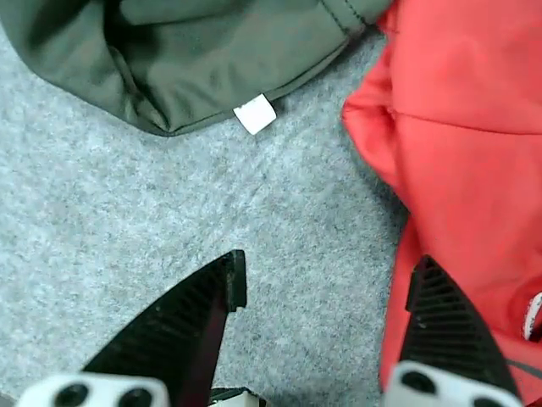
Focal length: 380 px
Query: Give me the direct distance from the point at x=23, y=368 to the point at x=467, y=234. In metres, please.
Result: Close to 0.239 m.
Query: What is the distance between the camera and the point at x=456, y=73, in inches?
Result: It's roughly 5.4 in from the lens.
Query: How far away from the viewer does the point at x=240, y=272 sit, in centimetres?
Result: It's roughly 12.5 cm from the lens.
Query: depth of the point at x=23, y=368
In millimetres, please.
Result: 218 mm or so.
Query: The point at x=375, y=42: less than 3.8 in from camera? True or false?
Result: false
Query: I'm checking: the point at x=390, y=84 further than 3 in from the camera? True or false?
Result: true
